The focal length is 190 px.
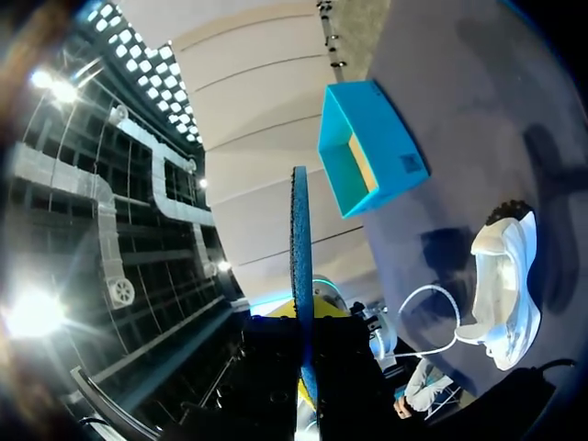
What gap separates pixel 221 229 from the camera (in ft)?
6.022

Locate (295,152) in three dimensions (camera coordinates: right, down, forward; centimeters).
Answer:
(-12.4, -75.2, 189.6)

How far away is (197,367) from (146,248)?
3.498 meters

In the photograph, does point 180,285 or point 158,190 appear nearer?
point 158,190

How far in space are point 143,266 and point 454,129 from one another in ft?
18.027

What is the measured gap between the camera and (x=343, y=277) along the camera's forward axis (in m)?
1.995

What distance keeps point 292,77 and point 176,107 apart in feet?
14.885

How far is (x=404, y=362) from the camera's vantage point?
2.001 m

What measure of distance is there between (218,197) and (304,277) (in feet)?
6.302

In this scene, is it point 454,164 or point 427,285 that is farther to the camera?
point 427,285

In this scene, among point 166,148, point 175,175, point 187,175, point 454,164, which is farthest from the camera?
point 187,175

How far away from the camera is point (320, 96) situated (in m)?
1.950

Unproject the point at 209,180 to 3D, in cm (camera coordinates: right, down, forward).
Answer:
(-105.1, -48.5, 184.1)

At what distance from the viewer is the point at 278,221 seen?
73.75 inches

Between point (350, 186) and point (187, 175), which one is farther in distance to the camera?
point (187, 175)

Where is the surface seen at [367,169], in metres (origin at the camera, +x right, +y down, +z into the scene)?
(0.220, -0.209, 0.673)

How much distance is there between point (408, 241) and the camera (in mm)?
546

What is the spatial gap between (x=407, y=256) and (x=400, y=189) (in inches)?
10.31

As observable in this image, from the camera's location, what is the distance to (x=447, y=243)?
36.0cm

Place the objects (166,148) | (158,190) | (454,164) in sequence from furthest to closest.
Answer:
(166,148) > (158,190) > (454,164)

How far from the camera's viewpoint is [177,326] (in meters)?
3.943

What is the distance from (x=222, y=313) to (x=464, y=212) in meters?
7.067

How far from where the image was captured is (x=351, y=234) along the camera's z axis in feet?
6.400
